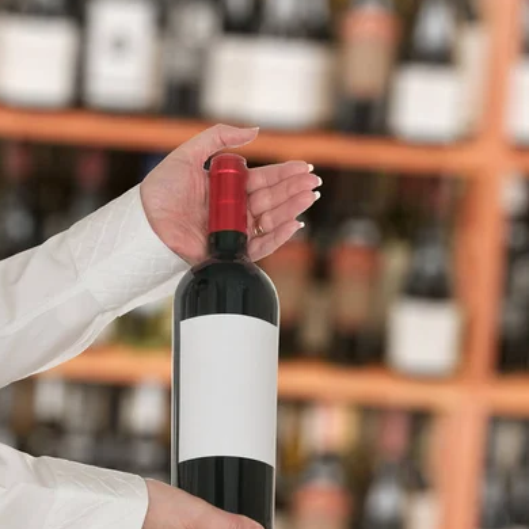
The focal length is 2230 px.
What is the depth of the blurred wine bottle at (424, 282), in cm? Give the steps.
Opposite edges: (425, 179), (425, 375)
Actual size ≈ 20.4 cm
Size in pixels = 375 - 179 = 196 px
Distance = focal length · actual size / size in pixels = 2230 · 20.4 / 196 = 232.1 cm
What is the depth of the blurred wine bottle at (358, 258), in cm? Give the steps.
Opposite edges: (354, 179), (354, 364)
Actual size ≈ 20.4 cm
Size in pixels = 364 - 179 = 185 px
Distance = focal length · actual size / size in pixels = 2230 · 20.4 / 185 = 245.9 cm
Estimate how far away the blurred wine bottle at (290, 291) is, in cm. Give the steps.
Opposite edges: (305, 226), (285, 357)
Actual size ≈ 14.5 cm
Size in pixels = √((305 - 285)² + (357 - 226)²) = 133 px
Distance = focal length · actual size / size in pixels = 2230 · 14.5 / 133 = 243.1 cm
